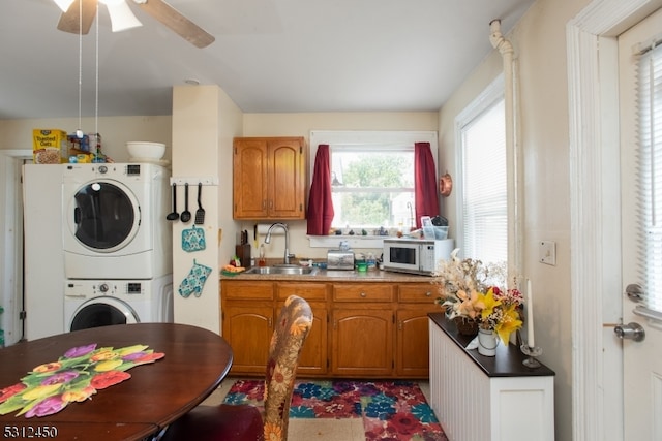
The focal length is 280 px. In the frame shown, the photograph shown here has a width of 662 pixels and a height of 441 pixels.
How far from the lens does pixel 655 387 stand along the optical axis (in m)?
1.00

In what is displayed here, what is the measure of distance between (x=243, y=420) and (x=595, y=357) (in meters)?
1.48

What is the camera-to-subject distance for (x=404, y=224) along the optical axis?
9.66 ft

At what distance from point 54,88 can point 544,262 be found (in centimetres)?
378

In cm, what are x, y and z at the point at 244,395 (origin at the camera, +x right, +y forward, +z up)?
(-68, 219, -138)

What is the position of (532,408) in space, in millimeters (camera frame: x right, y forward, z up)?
(855, 1180, -800)

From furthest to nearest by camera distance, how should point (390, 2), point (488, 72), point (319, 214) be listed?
point (319, 214) > point (488, 72) > point (390, 2)

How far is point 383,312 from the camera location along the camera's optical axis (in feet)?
7.48

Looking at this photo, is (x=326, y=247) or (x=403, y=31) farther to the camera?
(x=326, y=247)

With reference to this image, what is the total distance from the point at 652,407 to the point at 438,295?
1.30m

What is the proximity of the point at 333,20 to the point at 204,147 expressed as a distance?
1.44 m

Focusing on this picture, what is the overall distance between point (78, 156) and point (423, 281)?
10.2 ft

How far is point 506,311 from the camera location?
1241mm

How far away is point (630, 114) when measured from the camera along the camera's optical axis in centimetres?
108

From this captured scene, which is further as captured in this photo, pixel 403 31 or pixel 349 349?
pixel 349 349

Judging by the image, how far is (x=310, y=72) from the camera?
2.15 m

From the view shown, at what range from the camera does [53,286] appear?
7.48 feet

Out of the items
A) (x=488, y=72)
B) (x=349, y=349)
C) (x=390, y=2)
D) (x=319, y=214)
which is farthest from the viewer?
(x=319, y=214)

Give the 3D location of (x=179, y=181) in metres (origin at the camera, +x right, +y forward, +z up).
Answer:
(-1.29, 2.36, 0.33)

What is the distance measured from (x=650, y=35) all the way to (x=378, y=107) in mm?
2002

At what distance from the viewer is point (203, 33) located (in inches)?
48.8

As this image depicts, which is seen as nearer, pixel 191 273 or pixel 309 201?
pixel 191 273

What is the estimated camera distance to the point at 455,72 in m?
2.16
